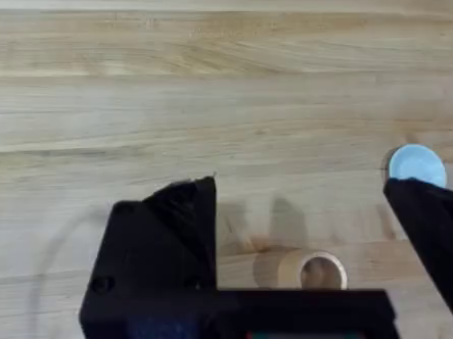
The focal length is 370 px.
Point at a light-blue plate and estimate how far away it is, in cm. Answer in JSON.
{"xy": [416, 163], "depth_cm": 48.7}
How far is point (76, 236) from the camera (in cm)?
41.4
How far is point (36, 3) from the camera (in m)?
0.469
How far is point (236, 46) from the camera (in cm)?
49.5
